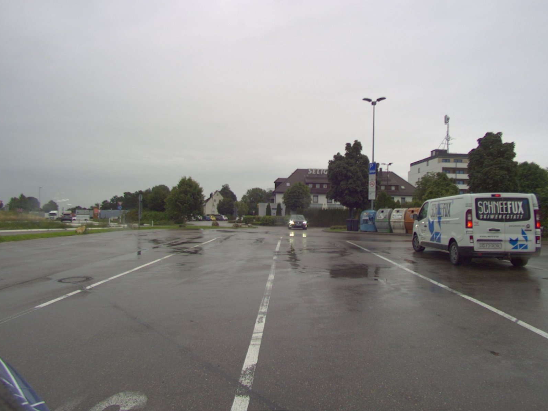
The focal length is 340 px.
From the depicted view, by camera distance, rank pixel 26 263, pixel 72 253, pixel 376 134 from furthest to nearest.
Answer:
pixel 376 134 > pixel 72 253 > pixel 26 263

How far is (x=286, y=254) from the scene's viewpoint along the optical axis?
12.3 metres

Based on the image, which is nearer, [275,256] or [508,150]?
[275,256]

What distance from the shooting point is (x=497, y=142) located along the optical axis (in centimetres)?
2331

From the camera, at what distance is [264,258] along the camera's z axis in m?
10.9

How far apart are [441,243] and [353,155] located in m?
20.6

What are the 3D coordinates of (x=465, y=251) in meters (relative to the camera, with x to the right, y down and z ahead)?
(5.16, 1.21, 9.11)

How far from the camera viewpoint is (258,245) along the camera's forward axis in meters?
15.3

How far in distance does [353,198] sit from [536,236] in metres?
20.7

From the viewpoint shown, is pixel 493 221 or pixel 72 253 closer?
pixel 493 221

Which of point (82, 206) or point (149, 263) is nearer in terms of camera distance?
point (149, 263)

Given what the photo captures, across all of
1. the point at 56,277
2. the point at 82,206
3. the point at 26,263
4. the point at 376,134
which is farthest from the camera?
the point at 82,206

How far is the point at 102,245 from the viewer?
50.3ft

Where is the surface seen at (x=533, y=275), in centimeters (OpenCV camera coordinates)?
(595, 157, 772)

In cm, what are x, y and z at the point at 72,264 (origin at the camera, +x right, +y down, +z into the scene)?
(-556, 159, 954)

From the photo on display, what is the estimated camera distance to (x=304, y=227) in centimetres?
3274

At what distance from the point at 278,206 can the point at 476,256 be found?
59.6 meters

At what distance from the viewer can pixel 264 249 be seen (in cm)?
1401

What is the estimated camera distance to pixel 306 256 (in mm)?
11579

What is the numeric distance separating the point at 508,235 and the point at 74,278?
10.2 m

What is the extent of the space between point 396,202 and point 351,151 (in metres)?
6.83

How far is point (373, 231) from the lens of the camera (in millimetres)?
24878

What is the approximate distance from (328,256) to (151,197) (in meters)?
59.6
